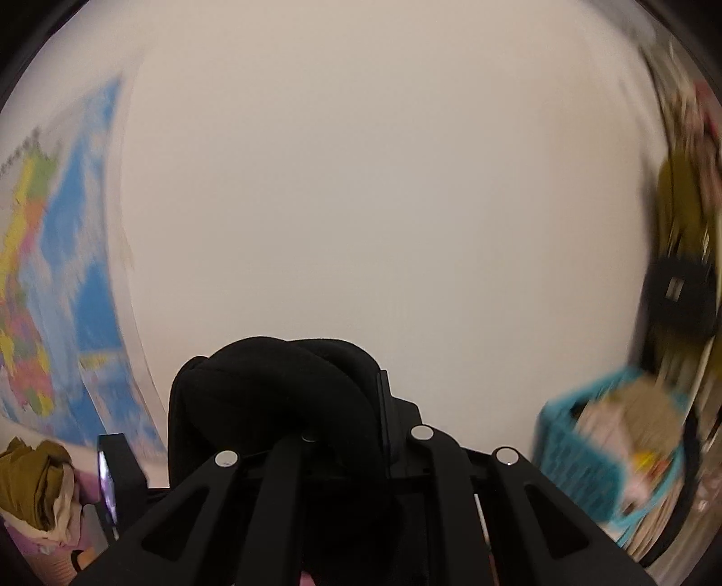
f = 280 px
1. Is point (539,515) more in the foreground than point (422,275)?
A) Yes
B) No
A
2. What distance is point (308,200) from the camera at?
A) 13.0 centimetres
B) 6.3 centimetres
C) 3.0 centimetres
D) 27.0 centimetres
D
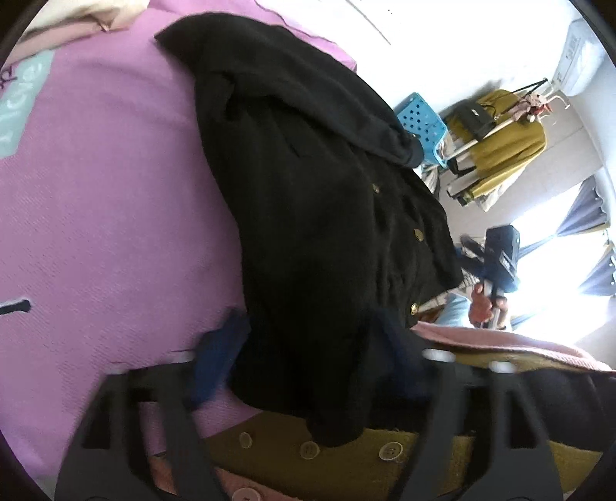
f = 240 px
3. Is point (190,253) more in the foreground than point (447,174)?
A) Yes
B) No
A
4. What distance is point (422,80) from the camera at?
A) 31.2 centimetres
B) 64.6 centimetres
B
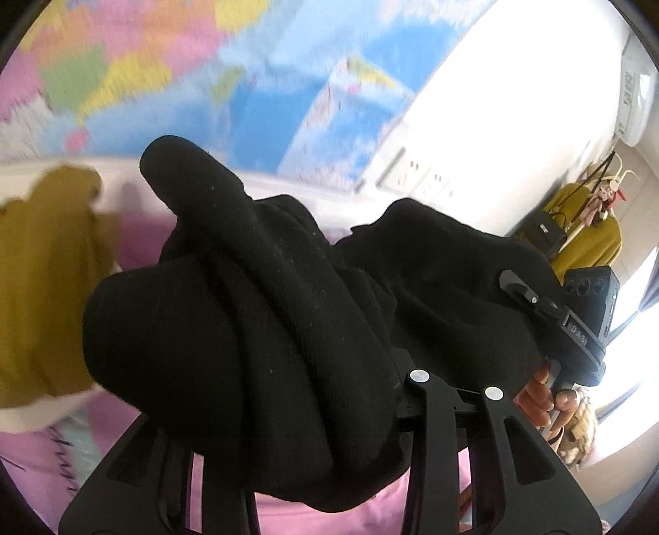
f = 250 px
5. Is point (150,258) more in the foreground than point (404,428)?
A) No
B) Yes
A
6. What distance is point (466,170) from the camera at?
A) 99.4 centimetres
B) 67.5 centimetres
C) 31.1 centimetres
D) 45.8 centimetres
D
